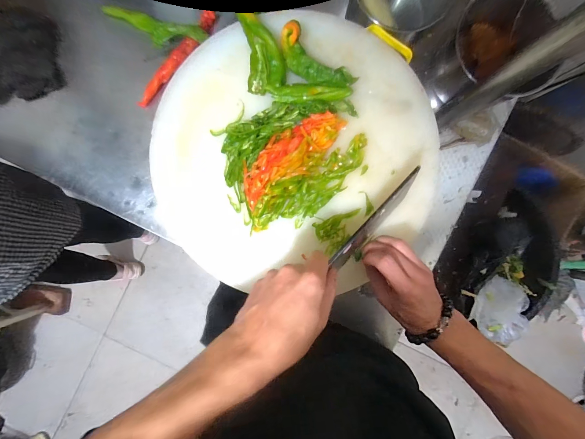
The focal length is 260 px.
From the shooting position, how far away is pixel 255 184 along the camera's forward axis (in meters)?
0.362

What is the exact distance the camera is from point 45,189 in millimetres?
624

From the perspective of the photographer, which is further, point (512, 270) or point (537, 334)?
point (537, 334)

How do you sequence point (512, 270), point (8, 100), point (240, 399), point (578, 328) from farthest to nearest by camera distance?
point (578, 328), point (512, 270), point (8, 100), point (240, 399)

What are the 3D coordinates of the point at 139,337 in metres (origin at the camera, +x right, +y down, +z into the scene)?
(-0.763, 0.588, 1.295)

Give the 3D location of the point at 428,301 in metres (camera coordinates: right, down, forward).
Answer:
(0.167, 0.101, 0.319)

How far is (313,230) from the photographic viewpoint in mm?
376

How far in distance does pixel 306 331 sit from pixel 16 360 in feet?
5.595

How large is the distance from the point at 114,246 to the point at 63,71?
3.226 ft

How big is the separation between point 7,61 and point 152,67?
24.9 cm

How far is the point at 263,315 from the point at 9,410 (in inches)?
76.16

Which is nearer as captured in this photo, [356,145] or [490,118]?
[356,145]

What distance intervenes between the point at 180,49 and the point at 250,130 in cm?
25.8

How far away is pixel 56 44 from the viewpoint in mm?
477

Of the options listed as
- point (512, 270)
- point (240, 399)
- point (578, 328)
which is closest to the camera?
point (240, 399)

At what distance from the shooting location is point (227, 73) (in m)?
0.378

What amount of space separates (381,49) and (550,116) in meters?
0.663

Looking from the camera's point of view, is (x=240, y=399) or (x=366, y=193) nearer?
(x=240, y=399)

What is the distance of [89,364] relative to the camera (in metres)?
1.281

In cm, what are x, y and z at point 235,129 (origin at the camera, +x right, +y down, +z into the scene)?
(-7.9, -12.2, 35.6)

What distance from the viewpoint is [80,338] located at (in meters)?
1.283

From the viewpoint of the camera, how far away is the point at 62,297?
4.063 ft

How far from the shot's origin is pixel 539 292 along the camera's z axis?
737 mm
